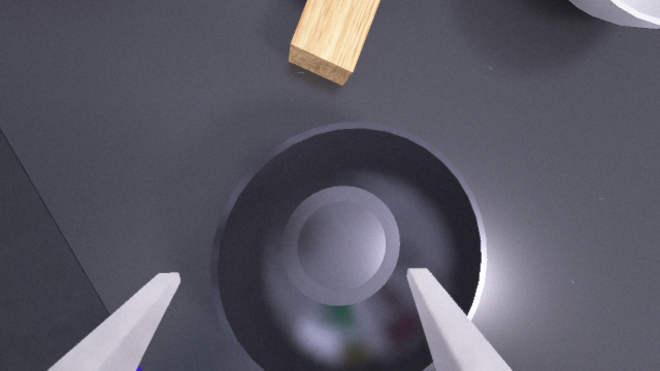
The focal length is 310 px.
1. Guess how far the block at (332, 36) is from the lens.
Roughly 15.2 centimetres
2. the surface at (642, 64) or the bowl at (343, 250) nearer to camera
The bowl at (343, 250)
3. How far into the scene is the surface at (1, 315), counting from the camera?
Roughly 81.9 centimetres
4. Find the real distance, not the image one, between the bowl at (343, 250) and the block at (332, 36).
Roughly 11.6 centimetres
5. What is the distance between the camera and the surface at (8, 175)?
Roughly 80.9 centimetres
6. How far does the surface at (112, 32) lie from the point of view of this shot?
Roughly 15.6 centimetres
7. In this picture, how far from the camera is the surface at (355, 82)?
Roughly 17.9 centimetres
